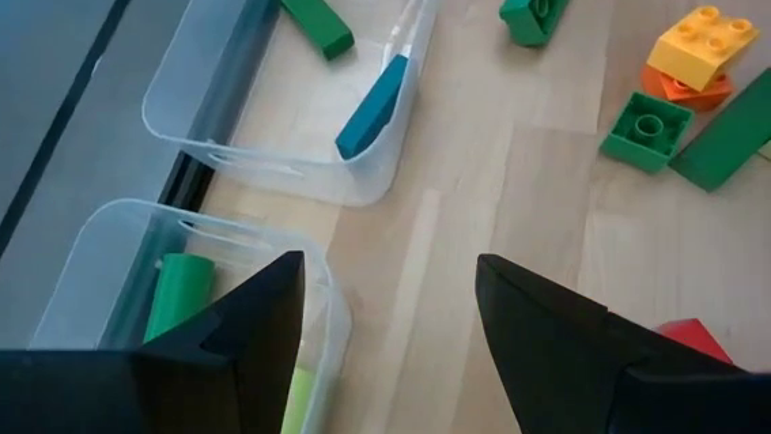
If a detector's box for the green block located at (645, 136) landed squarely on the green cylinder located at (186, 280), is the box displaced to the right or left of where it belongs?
left
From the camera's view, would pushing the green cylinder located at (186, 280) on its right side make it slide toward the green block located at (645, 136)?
no
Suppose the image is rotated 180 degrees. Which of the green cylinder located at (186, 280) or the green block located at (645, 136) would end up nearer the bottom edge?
the green block
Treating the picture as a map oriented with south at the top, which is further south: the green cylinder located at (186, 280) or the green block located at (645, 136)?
the green block
